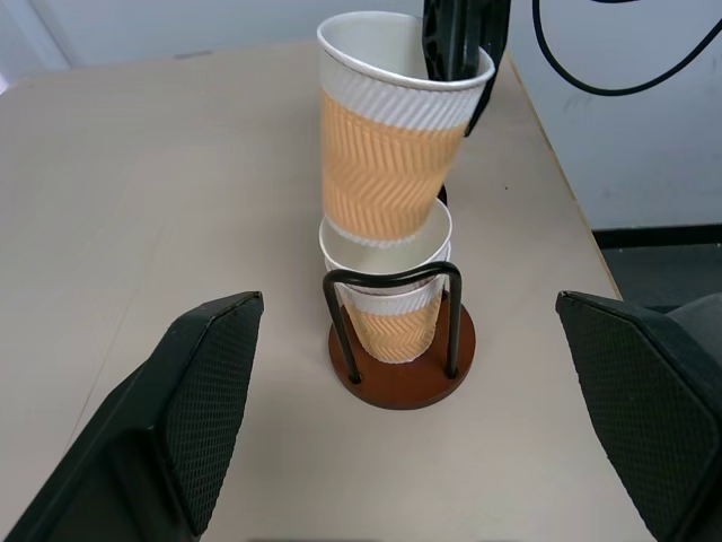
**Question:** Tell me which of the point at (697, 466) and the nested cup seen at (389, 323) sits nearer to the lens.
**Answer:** The point at (697, 466) sits closer.

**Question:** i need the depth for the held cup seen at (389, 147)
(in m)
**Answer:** 0.183 m, roughly.

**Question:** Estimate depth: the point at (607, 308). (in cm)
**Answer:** About 8.4 cm from the camera.

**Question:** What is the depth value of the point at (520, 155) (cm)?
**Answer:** Looks like 43.2 cm.

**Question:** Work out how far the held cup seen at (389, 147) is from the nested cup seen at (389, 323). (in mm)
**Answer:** roughly 107 mm

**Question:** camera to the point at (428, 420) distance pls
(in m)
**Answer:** About 0.283 m.

